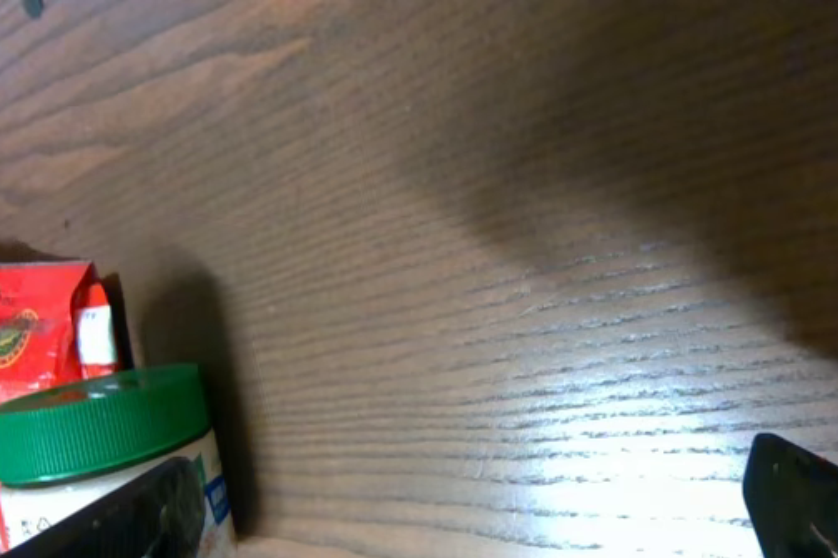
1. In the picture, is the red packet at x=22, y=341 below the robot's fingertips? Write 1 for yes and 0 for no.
0.
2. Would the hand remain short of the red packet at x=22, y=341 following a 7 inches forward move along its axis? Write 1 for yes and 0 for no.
0
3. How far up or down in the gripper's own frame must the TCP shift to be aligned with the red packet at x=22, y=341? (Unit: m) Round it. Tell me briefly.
It's 0.04 metres down.
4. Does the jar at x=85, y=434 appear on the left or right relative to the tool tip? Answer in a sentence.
Aligning the TCP with the jar at x=85, y=434 requires a shift to the left.
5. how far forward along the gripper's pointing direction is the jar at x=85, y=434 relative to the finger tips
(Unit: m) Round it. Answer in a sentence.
The forward offset of the jar at x=85, y=434 from the gripper's fingertips along the approach axis is 0.06 metres.
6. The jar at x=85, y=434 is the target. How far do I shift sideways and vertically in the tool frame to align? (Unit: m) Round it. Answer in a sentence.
It's 0.12 metres left and 0.04 metres down in the gripper's frame.
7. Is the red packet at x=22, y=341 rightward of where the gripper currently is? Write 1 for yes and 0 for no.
0
